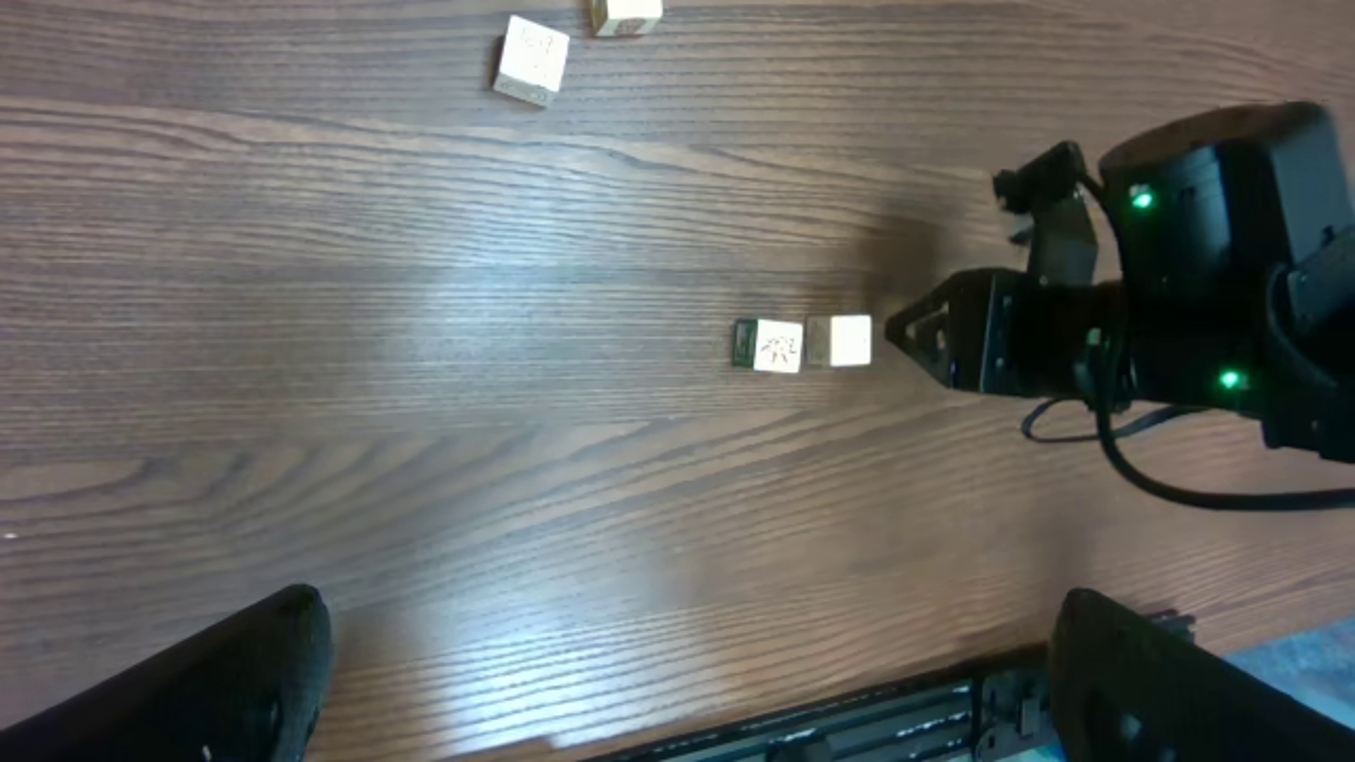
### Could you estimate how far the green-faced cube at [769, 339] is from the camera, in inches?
That's 15.9in.

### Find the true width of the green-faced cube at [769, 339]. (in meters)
That'd be about 0.041m.

